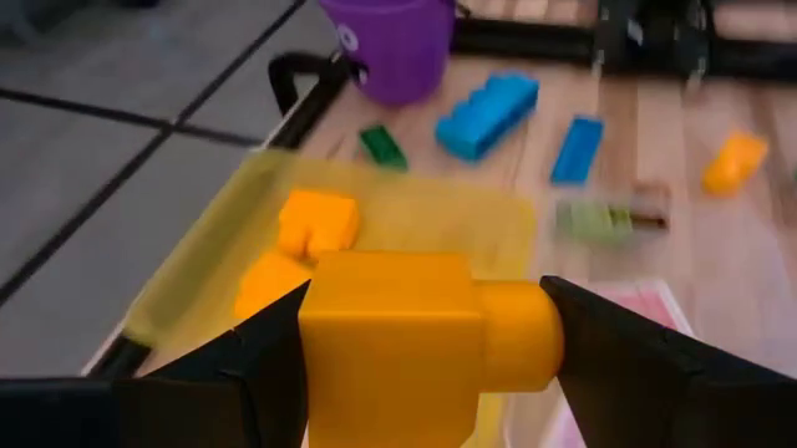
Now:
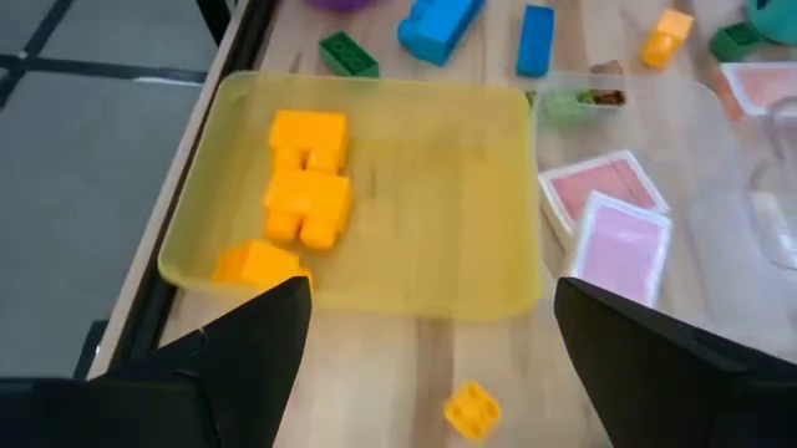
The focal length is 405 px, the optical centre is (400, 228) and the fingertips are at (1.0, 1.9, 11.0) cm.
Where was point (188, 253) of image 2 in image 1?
[167, 310]
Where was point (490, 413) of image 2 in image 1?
out of view
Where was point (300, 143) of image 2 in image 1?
[306, 223]
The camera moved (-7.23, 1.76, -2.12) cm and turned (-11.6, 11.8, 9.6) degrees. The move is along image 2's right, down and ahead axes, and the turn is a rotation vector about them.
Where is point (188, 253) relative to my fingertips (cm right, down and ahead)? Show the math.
In image 1: (167, 310)
Lens distortion: small
Without the rotation = (167, 310) rotated by (11.6, -11.8, -9.6) degrees = (63, 282)
Parallax in x = 63 - 188 = -125 px
Pixels from centre = 63 - 400 = -337 px
Depth = (focal length * move right - pixels from centre * move ahead) / parallax = (405 * (-7.23) - (-337) * (-2.12)) / (-125) = (-2928.15 - 714.44) / (-125) = -3642.59 / (-125) = 29.1 cm
Right of the camera ≈ -15.4 cm
Down from the camera ≈ 1.8 cm
From the fingertips = (right, down, depth) - fingertips = (-15.4, 1.8, 29.1) - (1.0, 1.9, 11.0) = (-16.4, -0.1, 18.1) cm
Between the fingers? no
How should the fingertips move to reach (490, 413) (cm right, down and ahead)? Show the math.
In image 1: out of view, so can't triangulate
Estimated depth ≈ 26.7 cm
Right of the camera ≈ 5.9 cm
Down from the camera ≈ 12.4 cm
From the fingertips = (right, down, depth) - fingertips = (5.9, 12.4, 26.7) - (1.0, 1.9, 11.0) = (4.9, 10.5, 15.7) cm
Between the fingers? no
